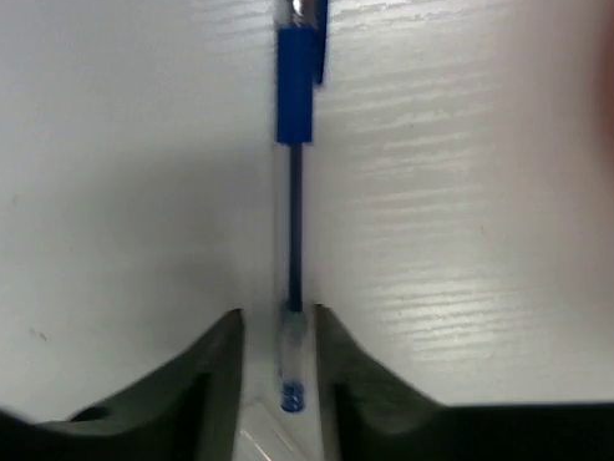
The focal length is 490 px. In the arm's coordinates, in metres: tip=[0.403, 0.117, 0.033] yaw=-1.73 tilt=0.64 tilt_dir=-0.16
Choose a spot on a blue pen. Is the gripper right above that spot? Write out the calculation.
Blue pen: at (300, 9)
Where the gripper would land: (279, 311)
Error right in the picture ≈ 0.007 m
Error up in the picture ≈ 0.086 m
Picture right, in the arm's axes = (cos(yaw), sin(yaw)) = (cos(-1.73), sin(-1.73)) = (-0.159, -0.987)
Picture up, in the arm's axes = (-sin(yaw), cos(yaw)) = (0.987, -0.159)
Move = error right × picture right + error up × picture up = 0.007 × (-0.159, -0.987) + 0.086 × (0.987, -0.159) = (0.084, -0.021) m
Goal = tip + move = (0.403, 0.117) + (0.084, -0.021) = (0.487, 0.096) m
Distance to move = √(0.084² + (-0.021)²) = 0.087 m
Lined up (within 0.02 m)? 0.087 ≥ 0.02, so no
